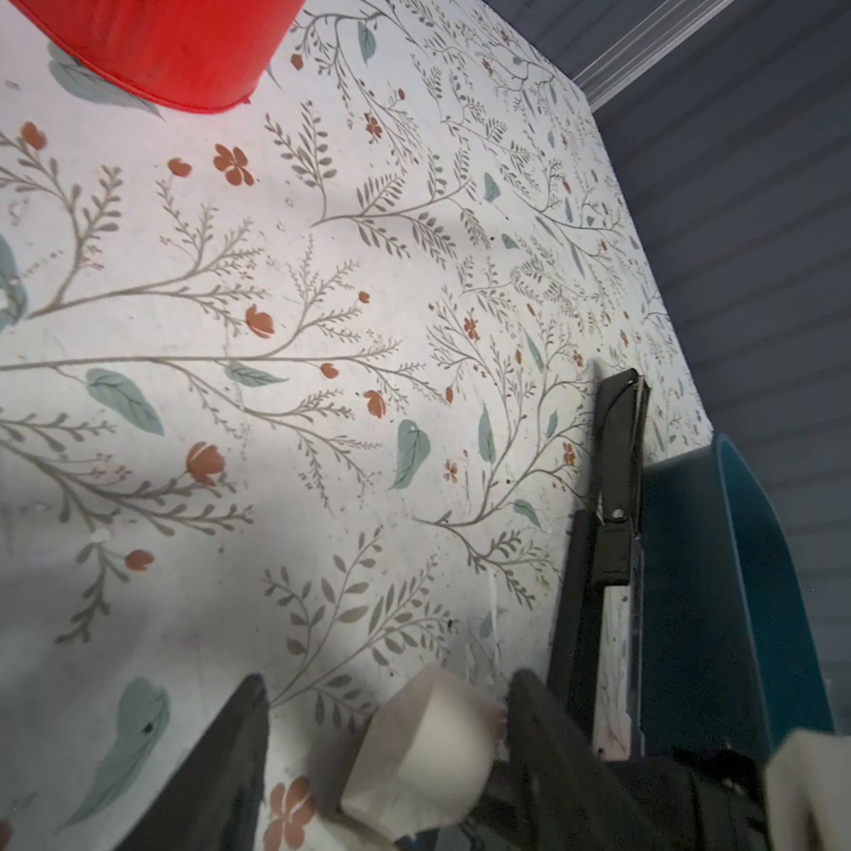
Is the red cup less than 41 cm away from the gripper tips or not?
yes
